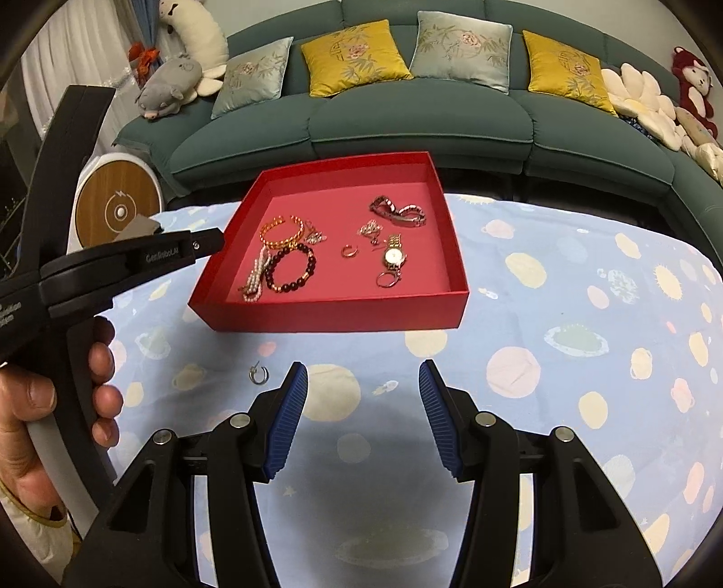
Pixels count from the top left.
nearer of the spot at column 514, row 217 and the spot at column 374, row 387: The spot at column 374, row 387.
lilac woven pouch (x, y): Lilac woven pouch not visible.
the spot at column 309, row 303 distance from the spot at column 331, row 87: 42.4 inches.
the red tray @ column 326, row 312 distance to camera: 8.4 inches.
